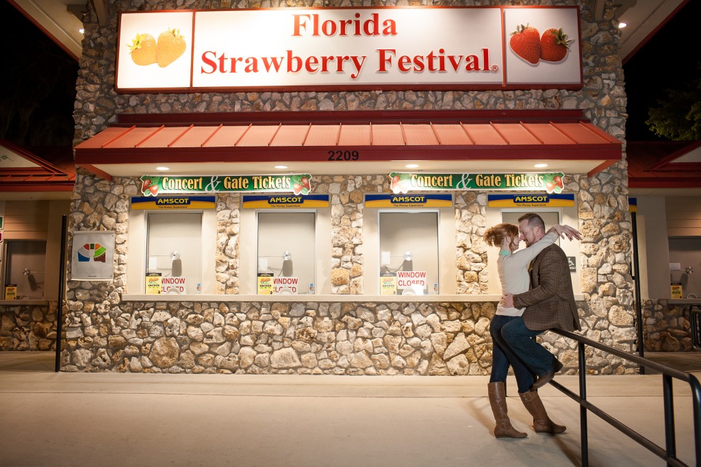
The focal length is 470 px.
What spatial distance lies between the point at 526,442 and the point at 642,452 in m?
1.04

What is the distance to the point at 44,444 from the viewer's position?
4.73 m

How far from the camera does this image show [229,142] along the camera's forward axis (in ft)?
25.0

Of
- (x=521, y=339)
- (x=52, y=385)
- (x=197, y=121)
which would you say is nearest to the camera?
(x=521, y=339)

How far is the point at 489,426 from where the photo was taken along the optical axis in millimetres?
5234

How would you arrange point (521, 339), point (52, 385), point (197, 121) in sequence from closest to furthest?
point (521, 339), point (52, 385), point (197, 121)

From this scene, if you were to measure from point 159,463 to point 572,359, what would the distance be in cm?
647

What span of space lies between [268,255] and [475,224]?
3643mm

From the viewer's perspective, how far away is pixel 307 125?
328 inches

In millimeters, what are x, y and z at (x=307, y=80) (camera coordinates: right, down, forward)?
(-762, -2723, 8438)

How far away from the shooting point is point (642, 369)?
7898 millimetres

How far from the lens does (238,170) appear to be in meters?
8.06

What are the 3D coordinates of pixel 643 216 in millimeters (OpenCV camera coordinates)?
(6646, -381, 10766)

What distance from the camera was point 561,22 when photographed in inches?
334

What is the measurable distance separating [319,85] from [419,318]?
4.43 m

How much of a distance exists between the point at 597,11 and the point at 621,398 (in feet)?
21.3

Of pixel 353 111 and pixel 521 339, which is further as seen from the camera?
pixel 353 111

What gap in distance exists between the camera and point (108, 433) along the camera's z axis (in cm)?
505

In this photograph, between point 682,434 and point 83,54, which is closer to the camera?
point 682,434

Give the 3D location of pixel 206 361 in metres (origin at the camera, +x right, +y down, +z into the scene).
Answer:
(-2.42, 2.15, 7.98)

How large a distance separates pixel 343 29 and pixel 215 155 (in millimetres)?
3359

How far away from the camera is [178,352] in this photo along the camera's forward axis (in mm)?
8016
